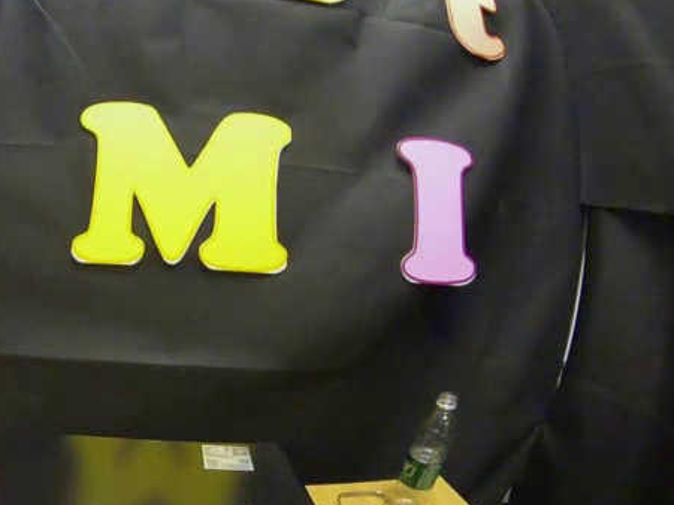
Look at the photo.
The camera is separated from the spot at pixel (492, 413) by 89.0 centimetres.
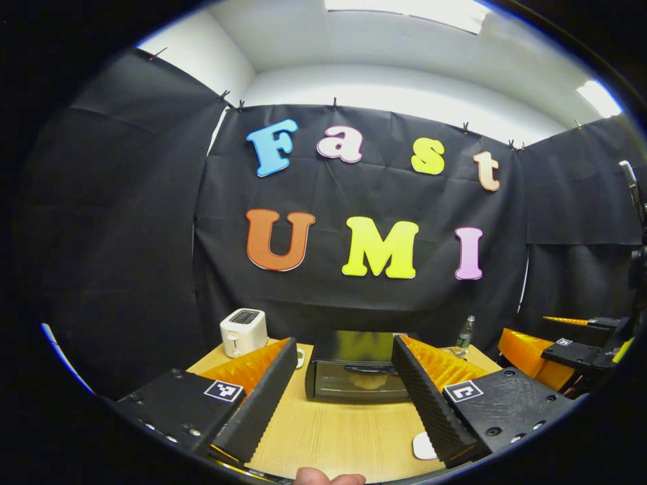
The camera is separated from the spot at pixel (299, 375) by 56.5 centimetres.
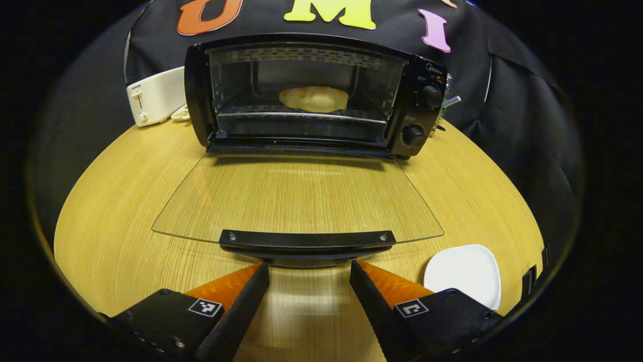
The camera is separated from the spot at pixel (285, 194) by 20.2 centimetres.
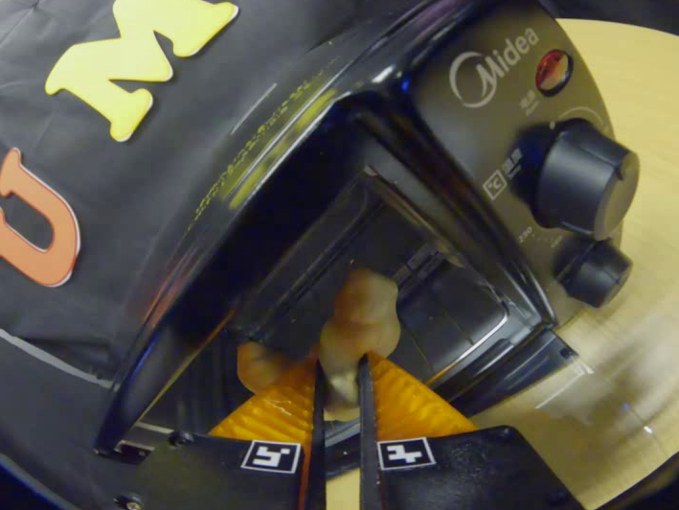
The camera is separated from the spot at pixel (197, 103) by 43.4 centimetres.
